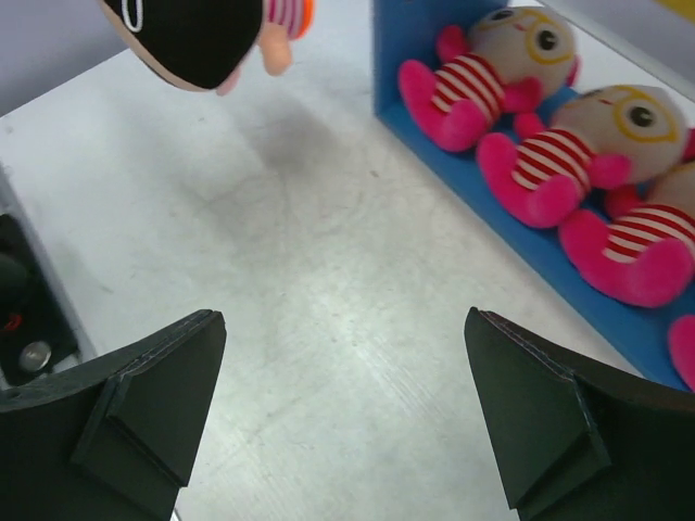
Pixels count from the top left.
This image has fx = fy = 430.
What is the distance between the camera and the toy at (515, 59) in inches?

About 16.7 in.

What does the toy at (515, 59) measure lengthwise in inches?

It's about 7.0 in long.

